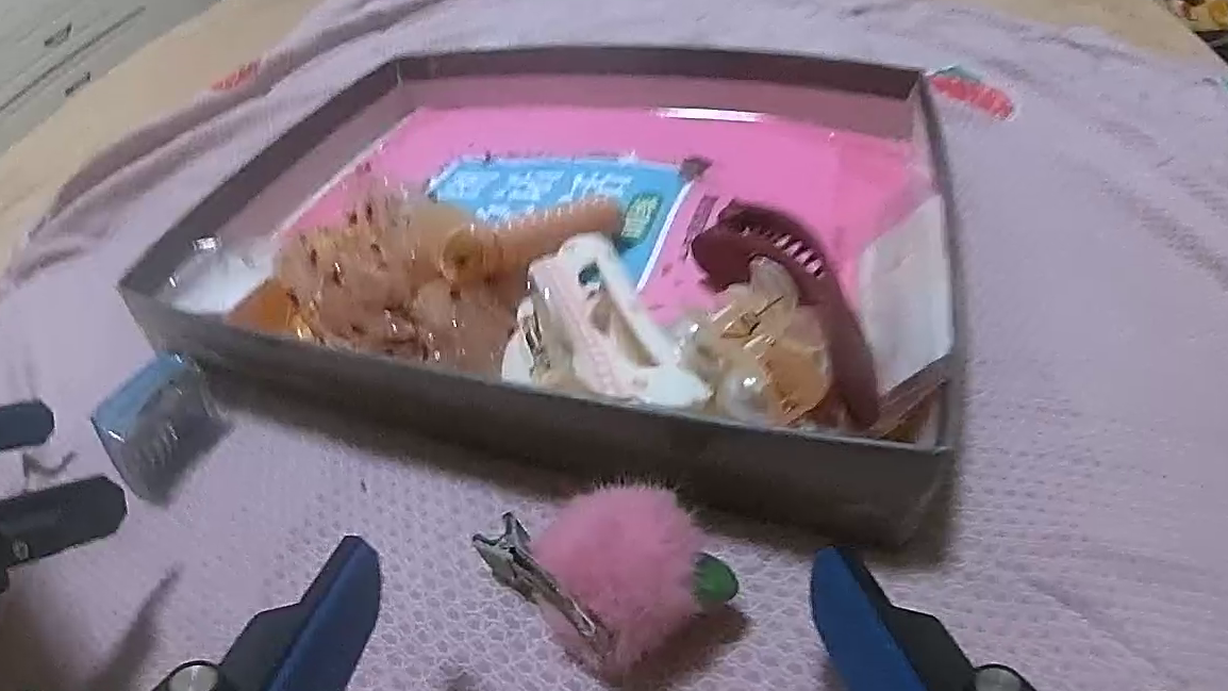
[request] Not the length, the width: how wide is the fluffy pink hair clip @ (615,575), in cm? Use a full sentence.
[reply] The width across the fluffy pink hair clip @ (615,575) works out to 4 centimeters.
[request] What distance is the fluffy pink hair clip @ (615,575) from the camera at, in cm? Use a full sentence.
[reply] Relative to the camera, the fluffy pink hair clip @ (615,575) sits at a depth of 12 centimeters.
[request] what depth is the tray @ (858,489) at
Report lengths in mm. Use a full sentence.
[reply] Seen from the camera, the tray @ (858,489) lies at a depth of 137 millimeters.
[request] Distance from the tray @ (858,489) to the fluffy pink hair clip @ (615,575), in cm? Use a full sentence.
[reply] The fluffy pink hair clip @ (615,575) and the tray @ (858,489) are 6 centimeters apart.
